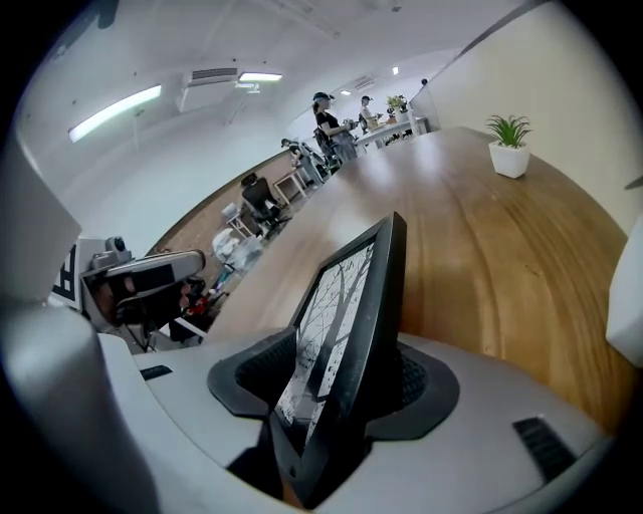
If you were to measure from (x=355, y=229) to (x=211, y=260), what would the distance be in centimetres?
333.8

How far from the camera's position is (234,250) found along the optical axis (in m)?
2.472

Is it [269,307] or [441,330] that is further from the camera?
[269,307]

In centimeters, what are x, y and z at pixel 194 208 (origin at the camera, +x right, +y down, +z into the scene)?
(-258.1, -90.0, 229.0)

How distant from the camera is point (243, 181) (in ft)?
6.873

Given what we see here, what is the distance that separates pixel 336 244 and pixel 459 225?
0.158m

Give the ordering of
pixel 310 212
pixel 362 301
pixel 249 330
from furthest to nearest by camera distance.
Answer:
1. pixel 310 212
2. pixel 249 330
3. pixel 362 301

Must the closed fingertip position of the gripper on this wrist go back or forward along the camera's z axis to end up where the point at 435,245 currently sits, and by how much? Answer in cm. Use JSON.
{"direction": "forward", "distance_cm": 2.5}

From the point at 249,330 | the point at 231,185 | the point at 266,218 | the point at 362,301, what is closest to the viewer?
the point at 362,301

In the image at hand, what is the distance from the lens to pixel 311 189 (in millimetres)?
4173

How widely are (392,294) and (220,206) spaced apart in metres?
3.625

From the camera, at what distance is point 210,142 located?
2.319 metres

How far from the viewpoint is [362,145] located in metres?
1.472

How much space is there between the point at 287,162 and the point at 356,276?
4.923 m

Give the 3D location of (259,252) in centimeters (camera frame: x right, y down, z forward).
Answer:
(-124.5, -4.2, 261.3)

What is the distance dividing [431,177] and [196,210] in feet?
11.559

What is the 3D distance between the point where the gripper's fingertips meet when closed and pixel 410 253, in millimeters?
111

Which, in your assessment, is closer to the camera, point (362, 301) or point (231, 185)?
point (362, 301)

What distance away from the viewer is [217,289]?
2.311m

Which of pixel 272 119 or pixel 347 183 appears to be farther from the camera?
pixel 272 119

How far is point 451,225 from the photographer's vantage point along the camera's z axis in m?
0.135

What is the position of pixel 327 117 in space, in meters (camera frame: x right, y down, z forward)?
(-0.014, -1.733, 1.524)

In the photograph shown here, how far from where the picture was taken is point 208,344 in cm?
20.3

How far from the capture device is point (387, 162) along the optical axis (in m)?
0.399

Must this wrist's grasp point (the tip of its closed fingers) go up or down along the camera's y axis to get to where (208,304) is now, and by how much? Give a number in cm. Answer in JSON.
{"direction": "down", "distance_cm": 65.9}

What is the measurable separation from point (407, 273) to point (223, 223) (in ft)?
11.625

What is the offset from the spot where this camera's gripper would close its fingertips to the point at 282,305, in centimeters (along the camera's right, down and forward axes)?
(-5.1, 1.2, 7.7)
